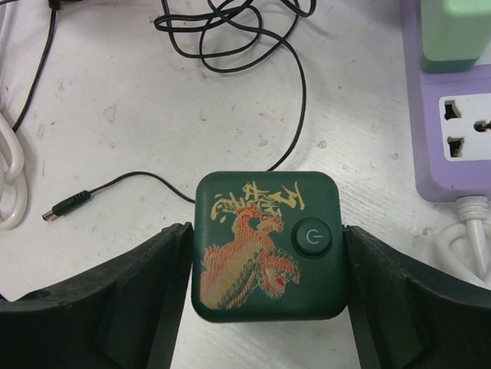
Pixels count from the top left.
Query: To push the purple socket strip off the farther of the photo's left and right edges, which side of it do I poke, right or left?
Result: Right.
Query: Would rotating the camera to the left push the purple socket strip further from the centre of view?
Result: Yes.
Query: If I flick the green plug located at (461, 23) sideways toward whichever left-or-right border of the image is farthest, does it go right or left?
Result: Left.
